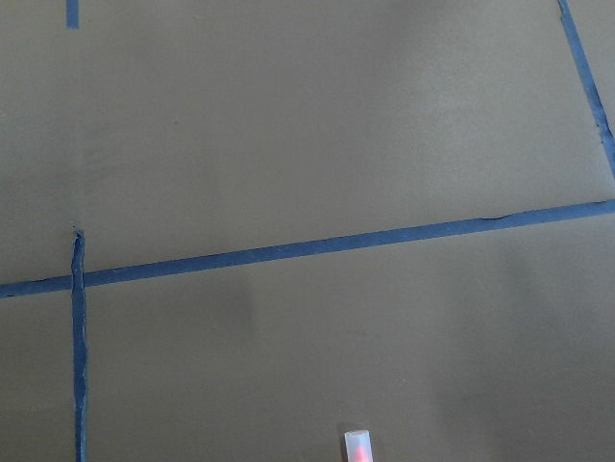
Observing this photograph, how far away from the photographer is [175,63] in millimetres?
353

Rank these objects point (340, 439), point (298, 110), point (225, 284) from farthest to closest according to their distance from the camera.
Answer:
point (298, 110) → point (225, 284) → point (340, 439)

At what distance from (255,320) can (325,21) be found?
0.24 m

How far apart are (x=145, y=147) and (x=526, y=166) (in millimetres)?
286

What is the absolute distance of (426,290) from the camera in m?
0.31

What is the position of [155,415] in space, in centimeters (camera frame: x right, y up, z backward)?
(-10.1, -12.0, -29.5)

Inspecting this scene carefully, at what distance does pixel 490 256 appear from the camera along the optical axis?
318mm

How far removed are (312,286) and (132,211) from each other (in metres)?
0.14

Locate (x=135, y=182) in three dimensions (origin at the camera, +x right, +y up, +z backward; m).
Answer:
(-0.127, 0.038, -0.331)

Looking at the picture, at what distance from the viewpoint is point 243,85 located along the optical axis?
349 mm

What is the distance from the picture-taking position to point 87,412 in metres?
0.30

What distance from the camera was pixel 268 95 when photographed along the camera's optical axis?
0.35m

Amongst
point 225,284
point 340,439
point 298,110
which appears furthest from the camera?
point 298,110

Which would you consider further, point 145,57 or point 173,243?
point 145,57

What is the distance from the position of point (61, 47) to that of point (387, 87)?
10.30 inches

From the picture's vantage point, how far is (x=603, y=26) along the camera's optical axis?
1.180ft

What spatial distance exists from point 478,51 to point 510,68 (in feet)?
0.10

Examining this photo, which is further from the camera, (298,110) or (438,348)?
(298,110)

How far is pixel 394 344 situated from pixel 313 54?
22.9 centimetres

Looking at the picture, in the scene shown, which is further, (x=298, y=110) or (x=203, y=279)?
(x=298, y=110)

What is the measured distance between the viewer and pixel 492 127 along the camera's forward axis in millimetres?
340

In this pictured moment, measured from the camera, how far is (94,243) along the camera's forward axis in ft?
1.05

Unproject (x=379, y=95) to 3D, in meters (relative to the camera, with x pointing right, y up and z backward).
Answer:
(0.055, 0.107, -0.346)
